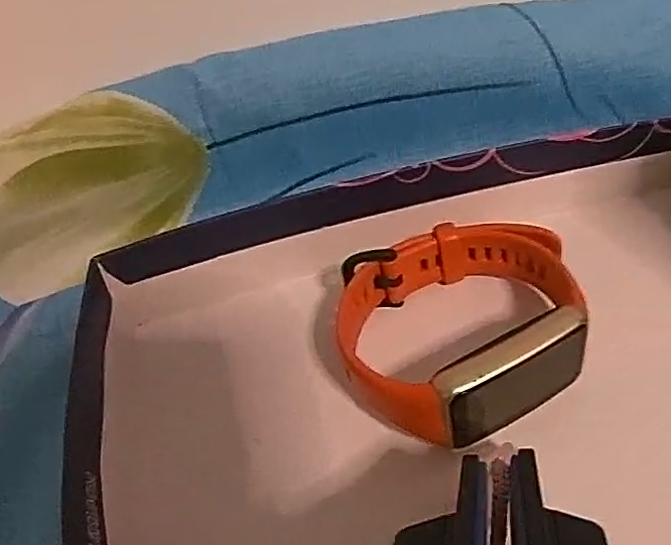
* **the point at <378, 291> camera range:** 17.9 centimetres.
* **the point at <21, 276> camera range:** 25.5 centimetres.
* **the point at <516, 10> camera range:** 23.6 centimetres.
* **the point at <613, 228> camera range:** 18.8 centimetres.
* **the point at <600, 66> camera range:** 23.5 centimetres.
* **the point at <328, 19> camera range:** 23.8 centimetres.
